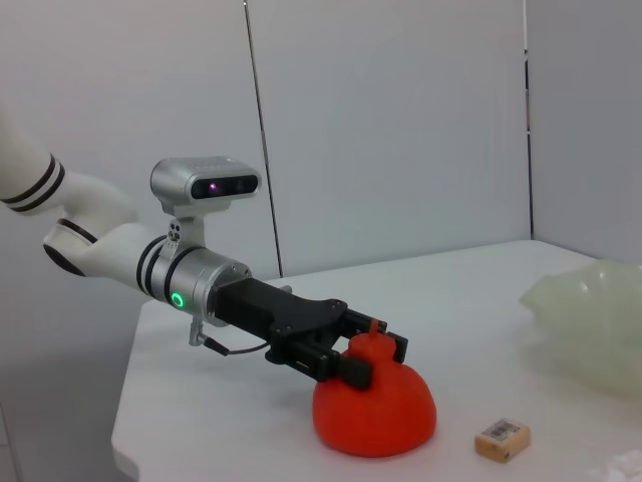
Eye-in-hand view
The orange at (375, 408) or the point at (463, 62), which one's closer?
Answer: the orange at (375, 408)
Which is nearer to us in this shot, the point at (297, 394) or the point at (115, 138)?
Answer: the point at (297, 394)
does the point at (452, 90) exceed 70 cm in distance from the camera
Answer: yes
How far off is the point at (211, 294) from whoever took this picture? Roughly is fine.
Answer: 48 cm
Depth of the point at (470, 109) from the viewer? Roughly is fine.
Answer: 90 cm
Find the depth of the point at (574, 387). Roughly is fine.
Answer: 48 cm
